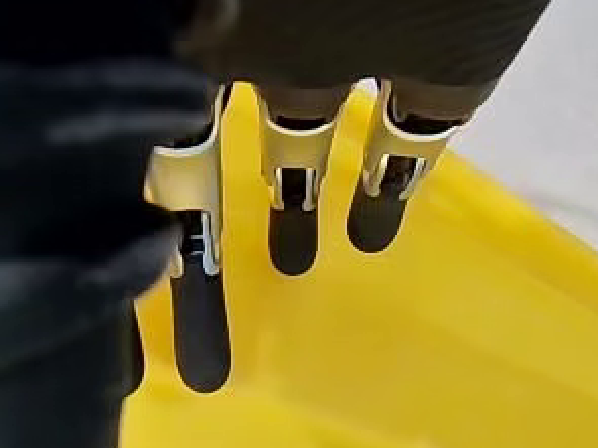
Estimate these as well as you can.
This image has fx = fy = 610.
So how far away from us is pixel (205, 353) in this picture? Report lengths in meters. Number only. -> 0.148
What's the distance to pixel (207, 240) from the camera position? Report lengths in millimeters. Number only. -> 139
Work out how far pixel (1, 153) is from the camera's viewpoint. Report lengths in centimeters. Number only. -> 4.8
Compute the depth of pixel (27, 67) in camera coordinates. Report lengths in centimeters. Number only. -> 4.7
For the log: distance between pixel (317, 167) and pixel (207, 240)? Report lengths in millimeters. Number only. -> 31
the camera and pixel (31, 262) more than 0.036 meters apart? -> Yes
